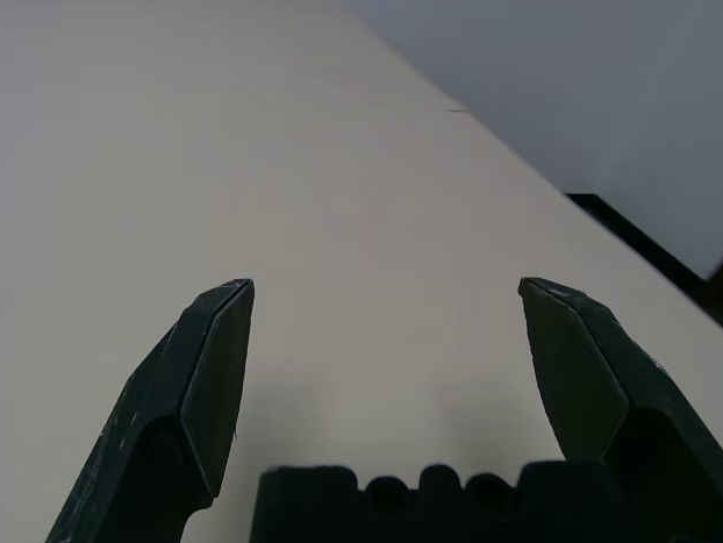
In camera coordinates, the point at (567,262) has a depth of 0.305 meters.
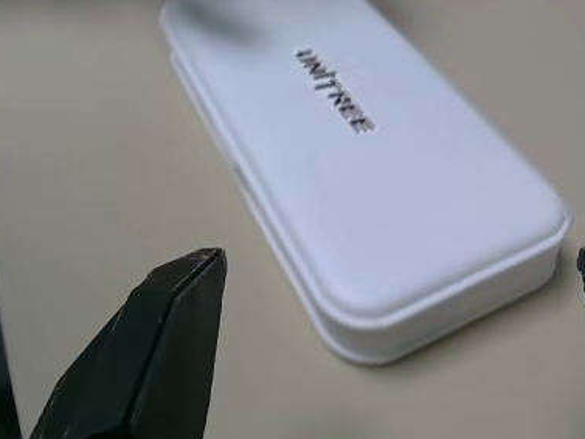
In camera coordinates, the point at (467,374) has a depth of 0.181 meters.
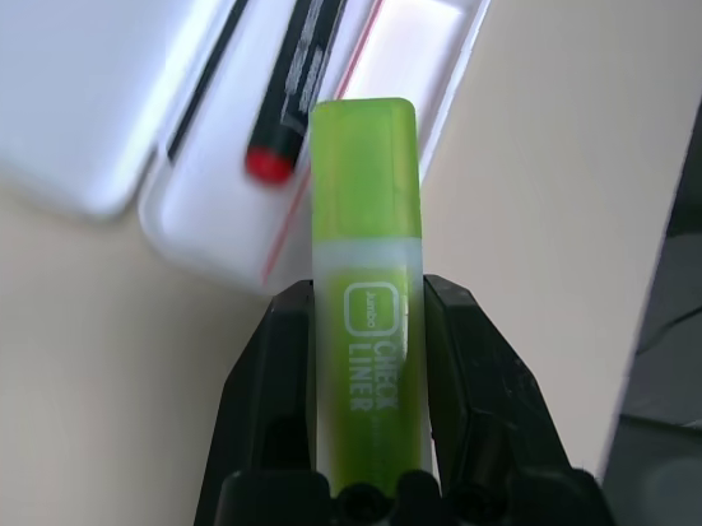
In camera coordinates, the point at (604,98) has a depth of 0.203 meters.
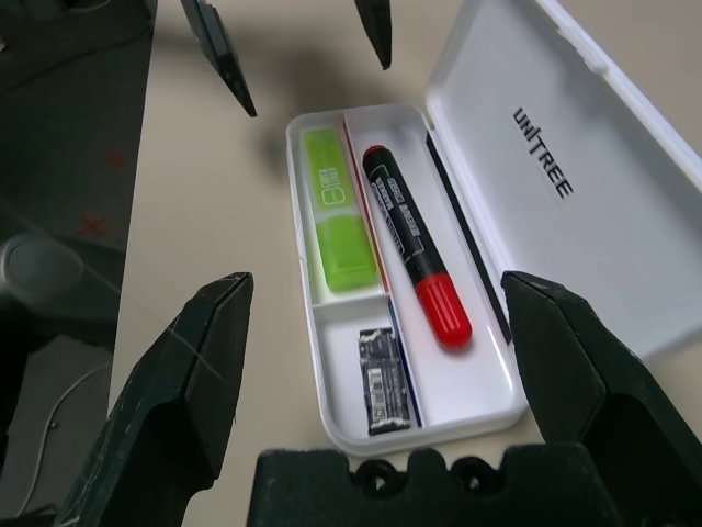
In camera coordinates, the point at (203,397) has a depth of 0.084 meters.
